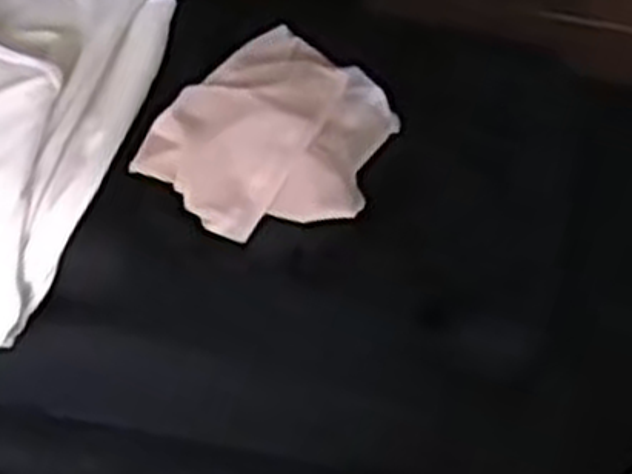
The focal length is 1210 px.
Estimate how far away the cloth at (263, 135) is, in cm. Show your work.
Endpoints: (352, 66), (219, 237)
Actual span ≈ 15.7 cm
Apparent span = √((352 - 219)² + (237 - 66)²) = 217 px
Distance from the camera = focal length · actual span / apparent span = 1210 · 15.7 / 217 = 87.5 cm
